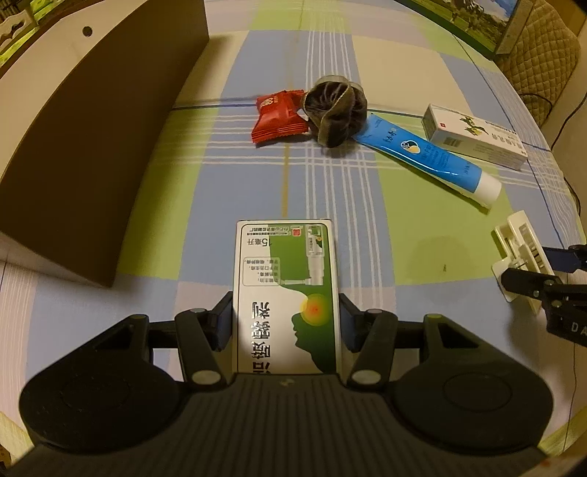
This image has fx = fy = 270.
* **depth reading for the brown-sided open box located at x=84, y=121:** 0.12 metres
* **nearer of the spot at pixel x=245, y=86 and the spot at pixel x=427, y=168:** the spot at pixel x=427, y=168
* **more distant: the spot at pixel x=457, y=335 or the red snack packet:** the red snack packet
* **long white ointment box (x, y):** x=477, y=138
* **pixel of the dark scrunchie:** x=336, y=108
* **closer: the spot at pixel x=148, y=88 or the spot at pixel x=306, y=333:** the spot at pixel x=306, y=333
